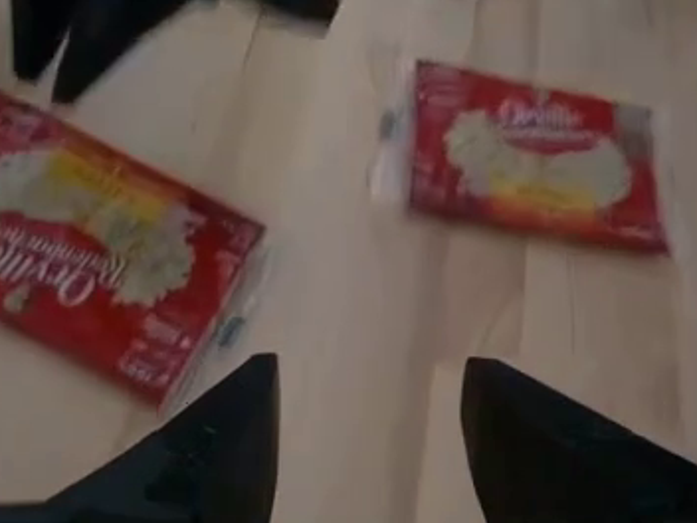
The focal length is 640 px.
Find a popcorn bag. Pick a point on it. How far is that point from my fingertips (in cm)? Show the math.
Where the fingertips would meet: pixel (378, 387), depth ~ 11.0 cm
Popcorn bag: pixel (34, 226), depth ~ 30.2 cm
Ahead = object depth - fingertip depth = 30.2 - 11.0 = 19.2 cm
Right of the fingertips ~ -14.5 cm
Down from the fingertips ~ -4.2 cm
Distance = sqrt(ahead**2 + right**2 + down**2) = sqrt(19.2**2 + (-14.5)**2 + (-4.2)**2) = 24.4 cm
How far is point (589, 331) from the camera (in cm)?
34.4
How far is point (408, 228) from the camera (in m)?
0.351
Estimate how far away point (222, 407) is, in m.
0.083
